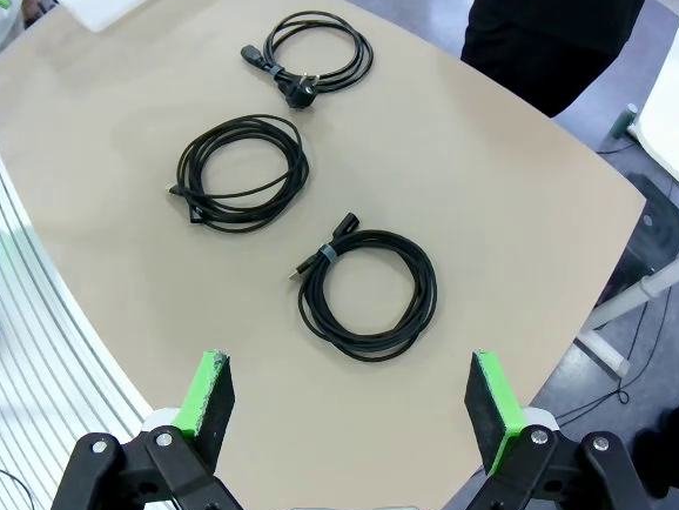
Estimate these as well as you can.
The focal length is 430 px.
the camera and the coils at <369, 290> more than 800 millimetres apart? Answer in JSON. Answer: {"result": false}
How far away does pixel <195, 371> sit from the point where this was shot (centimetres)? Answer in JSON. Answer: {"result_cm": 41.8}
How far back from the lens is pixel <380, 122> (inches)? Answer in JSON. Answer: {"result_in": 20.4}
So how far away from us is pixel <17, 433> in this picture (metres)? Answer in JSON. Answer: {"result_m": 0.529}
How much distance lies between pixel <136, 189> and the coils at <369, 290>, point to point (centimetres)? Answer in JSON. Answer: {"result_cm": 32.4}
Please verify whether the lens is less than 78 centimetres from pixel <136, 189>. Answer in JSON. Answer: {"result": true}
